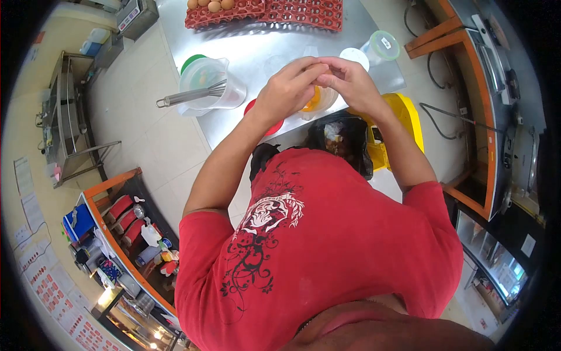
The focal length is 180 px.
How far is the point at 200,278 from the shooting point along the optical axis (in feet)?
0.66

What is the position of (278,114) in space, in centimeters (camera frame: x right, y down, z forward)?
(0.4, -10.2, 30.2)

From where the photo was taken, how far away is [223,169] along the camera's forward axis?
1.083 feet

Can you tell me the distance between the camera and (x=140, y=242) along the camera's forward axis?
1.45m

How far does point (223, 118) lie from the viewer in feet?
1.93

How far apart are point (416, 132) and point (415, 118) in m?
0.05

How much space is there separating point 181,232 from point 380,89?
0.76 meters

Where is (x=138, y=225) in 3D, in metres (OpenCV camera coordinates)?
(-1.471, 0.545, 1.455)

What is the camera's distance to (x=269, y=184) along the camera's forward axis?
0.38 meters

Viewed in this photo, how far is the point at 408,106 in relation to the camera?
0.49 metres

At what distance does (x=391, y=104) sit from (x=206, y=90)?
0.83m

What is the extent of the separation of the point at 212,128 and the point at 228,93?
244mm

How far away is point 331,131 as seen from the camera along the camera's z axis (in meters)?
1.15

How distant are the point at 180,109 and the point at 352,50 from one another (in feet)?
1.61

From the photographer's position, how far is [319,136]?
912 mm

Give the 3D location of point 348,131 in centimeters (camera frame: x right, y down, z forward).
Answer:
(45.5, -26.8, 105.4)

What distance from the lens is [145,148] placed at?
60.14 inches
